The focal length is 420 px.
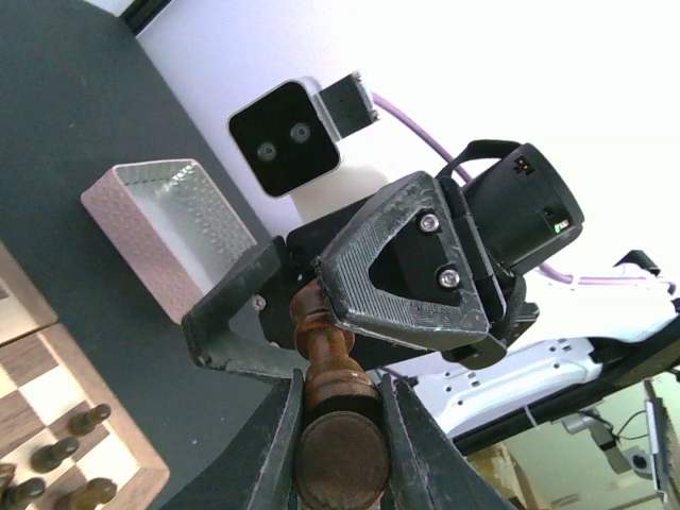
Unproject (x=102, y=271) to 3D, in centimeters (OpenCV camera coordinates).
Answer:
(-22.9, 1.3, 39.5)

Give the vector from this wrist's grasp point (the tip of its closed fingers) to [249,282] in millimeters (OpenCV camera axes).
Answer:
(-33, -25, 50)

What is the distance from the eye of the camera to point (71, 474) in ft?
0.847

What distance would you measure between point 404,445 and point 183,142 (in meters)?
0.701

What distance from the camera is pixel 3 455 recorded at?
23.5 cm

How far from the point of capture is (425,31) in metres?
0.687

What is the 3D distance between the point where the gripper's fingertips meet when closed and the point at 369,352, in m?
0.081

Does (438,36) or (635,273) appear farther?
(438,36)

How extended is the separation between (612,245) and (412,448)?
2.544 ft

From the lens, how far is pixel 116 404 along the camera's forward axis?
1.008 feet

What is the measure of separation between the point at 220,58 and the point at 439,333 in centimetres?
78.7

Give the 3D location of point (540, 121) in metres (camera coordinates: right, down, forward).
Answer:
(0.326, -0.224, 0.679)

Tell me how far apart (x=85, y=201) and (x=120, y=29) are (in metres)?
0.457

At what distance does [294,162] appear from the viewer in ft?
0.623

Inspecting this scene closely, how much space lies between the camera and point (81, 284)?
0.369 meters

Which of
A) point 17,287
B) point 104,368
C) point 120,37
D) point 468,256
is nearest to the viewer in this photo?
point 468,256

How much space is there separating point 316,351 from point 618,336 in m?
0.384

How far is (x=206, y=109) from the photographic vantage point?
78.8 centimetres

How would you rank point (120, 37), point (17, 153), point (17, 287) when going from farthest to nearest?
1. point (120, 37)
2. point (17, 153)
3. point (17, 287)

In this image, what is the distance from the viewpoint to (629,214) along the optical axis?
680 millimetres

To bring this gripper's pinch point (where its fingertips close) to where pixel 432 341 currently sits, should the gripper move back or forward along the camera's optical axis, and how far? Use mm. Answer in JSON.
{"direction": "forward", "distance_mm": 40}

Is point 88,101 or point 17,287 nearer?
point 17,287

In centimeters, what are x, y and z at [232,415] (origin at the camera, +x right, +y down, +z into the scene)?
(-11.5, 16.6, 43.7)

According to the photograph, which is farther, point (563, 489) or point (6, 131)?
point (563, 489)

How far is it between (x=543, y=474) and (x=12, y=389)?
3.623 m

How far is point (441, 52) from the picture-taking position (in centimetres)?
68.9

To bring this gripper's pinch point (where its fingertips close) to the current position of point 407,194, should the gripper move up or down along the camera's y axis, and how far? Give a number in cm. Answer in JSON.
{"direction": "up", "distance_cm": 5.5}
